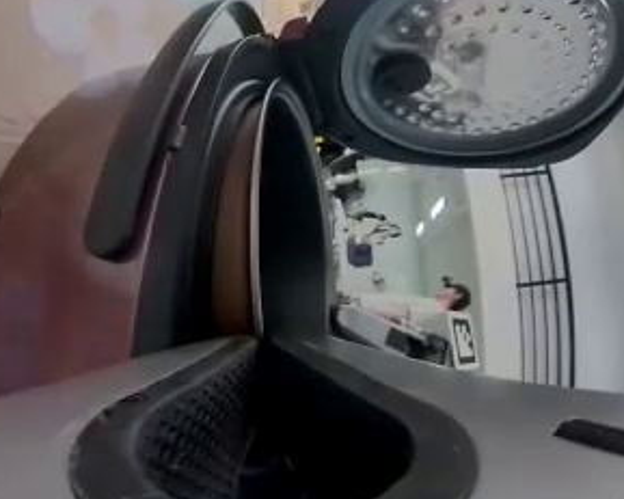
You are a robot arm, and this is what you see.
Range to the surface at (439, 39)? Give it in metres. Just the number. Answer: 0.193
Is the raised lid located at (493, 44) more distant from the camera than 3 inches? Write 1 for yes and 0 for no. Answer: 1
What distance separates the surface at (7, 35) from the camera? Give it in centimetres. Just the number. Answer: 13.9
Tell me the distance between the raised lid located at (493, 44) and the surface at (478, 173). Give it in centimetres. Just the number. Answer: 467.5
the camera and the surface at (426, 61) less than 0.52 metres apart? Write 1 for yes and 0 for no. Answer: 1
